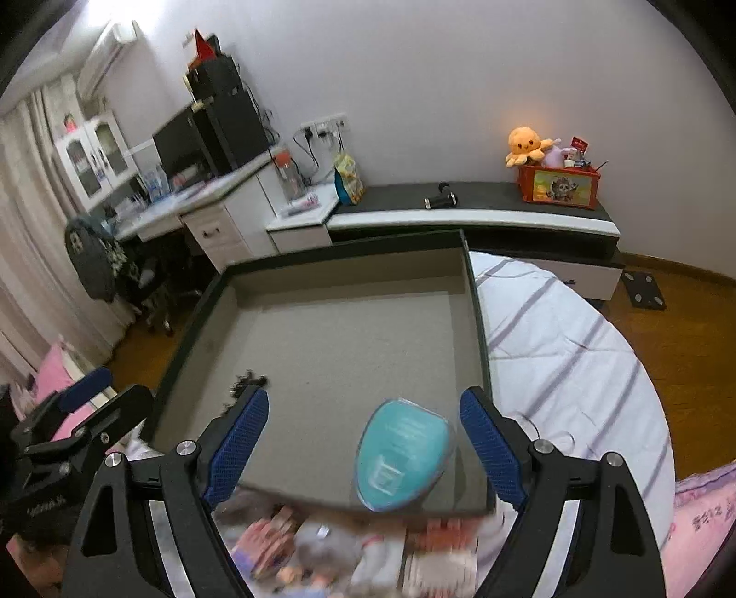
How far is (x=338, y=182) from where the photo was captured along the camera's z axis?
113.2 cm

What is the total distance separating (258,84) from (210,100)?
0.310m

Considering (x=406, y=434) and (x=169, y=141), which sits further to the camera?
(x=169, y=141)

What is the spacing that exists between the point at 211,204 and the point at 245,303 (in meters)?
0.875

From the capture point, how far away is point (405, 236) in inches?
10.35

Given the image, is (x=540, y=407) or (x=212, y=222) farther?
(x=212, y=222)

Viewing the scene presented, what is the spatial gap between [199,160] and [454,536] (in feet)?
5.780

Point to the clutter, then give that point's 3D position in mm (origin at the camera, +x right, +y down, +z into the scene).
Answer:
(348,548), at (-8, 132, 120)

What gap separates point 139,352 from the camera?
1.612 metres

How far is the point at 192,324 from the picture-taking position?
26.7cm

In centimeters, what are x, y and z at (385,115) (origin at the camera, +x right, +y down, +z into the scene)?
(10.1, -86.8, 101.0)

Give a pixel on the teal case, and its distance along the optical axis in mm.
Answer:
(404, 451), 145 mm

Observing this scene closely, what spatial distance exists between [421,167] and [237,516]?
1.343m

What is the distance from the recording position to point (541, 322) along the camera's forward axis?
22.1 cm

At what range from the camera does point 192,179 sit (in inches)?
53.16

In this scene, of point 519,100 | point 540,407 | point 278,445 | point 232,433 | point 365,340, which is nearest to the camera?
point 232,433

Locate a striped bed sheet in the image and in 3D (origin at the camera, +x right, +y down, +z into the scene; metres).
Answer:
[566, 350], at (0.173, 0.030, 0.195)

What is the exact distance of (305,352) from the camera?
0.890ft

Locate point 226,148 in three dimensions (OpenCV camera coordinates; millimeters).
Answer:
(-590, -725, 974)

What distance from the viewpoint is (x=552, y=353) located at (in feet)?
0.650
